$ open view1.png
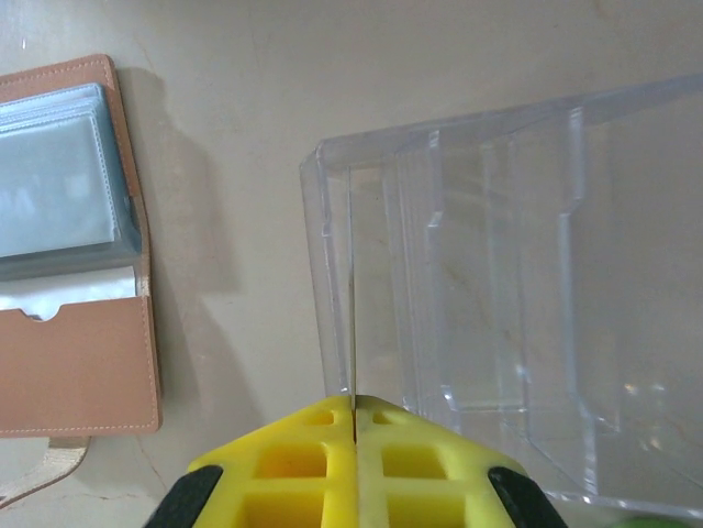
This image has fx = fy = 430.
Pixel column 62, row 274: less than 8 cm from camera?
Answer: no
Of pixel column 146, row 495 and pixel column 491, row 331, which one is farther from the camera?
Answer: Pixel column 146, row 495 is more distant.
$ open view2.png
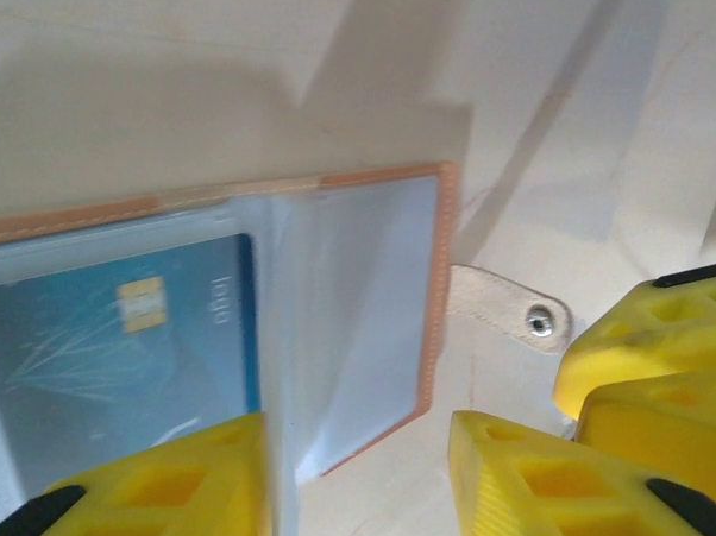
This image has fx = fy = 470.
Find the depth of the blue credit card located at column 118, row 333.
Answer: That's 9.5 cm.
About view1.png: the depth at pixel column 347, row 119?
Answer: Depth: 16.4 cm.
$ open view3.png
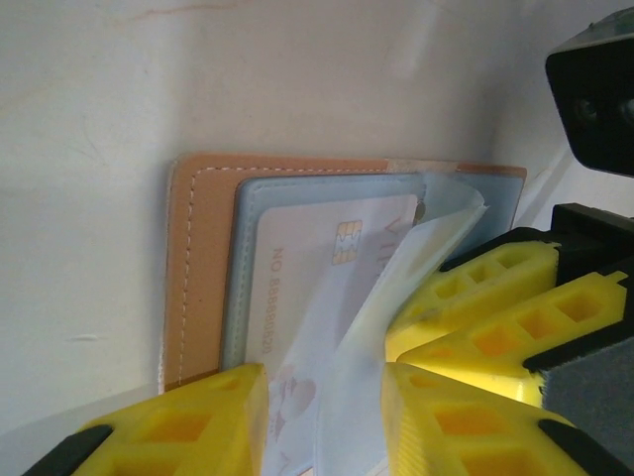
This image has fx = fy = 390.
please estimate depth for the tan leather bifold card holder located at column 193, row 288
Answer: Its depth is about 8.1 cm.
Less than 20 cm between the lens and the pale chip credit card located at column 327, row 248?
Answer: yes
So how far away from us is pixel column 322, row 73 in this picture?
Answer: That's 8.7 cm.
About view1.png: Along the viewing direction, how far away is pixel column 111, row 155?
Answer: I'd estimate 17.4 cm.
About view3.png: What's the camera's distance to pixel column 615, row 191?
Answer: 32.0 cm from the camera.
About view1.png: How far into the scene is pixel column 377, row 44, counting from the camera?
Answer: Somewhere near 15.8 cm.
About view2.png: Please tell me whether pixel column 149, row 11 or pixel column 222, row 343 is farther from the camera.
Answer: Pixel column 222, row 343 is the farther one.
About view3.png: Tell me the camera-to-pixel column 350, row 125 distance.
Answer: The depth is 9.8 cm.
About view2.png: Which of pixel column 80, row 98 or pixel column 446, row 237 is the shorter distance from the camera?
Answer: Pixel column 80, row 98, by the look of it.
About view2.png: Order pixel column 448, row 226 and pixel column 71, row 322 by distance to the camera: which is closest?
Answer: Pixel column 71, row 322 is nearer the lens.
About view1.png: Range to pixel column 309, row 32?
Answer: 16.2 cm or so.
